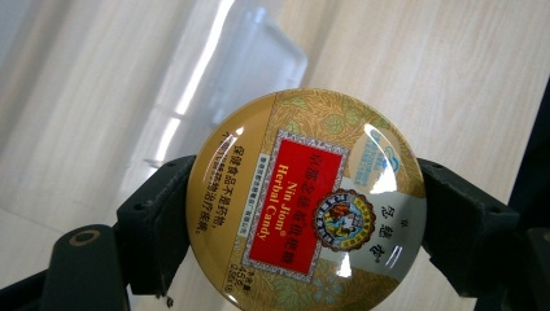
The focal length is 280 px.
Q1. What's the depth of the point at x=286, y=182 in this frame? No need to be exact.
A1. The z-distance from the camera to the point at x=286, y=182 is 3 inches.

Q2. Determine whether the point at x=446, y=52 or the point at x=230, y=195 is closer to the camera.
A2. The point at x=446, y=52 and the point at x=230, y=195 differ in depth, and the closer of them is the point at x=230, y=195.

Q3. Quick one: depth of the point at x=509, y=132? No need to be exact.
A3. The point at x=509, y=132 has a depth from the camera of 9 inches.

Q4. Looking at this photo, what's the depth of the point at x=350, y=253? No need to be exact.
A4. Seen from the camera, the point at x=350, y=253 lies at a depth of 3 inches.

